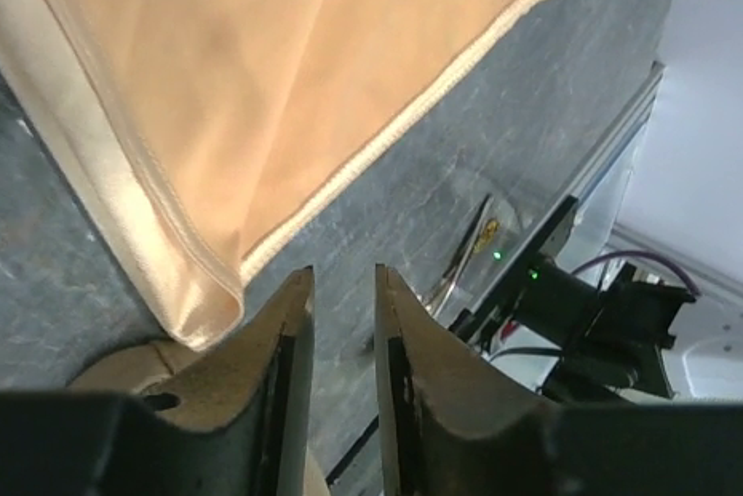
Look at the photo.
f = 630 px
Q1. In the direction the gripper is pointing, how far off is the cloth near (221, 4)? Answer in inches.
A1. Roughly 2.7 inches.

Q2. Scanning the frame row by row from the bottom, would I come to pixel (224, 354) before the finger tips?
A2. Yes.

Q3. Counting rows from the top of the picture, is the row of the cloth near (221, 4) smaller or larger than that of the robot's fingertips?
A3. The row number is smaller for the cloth near (221, 4).

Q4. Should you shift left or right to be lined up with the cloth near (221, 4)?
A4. Left, judging by the image.

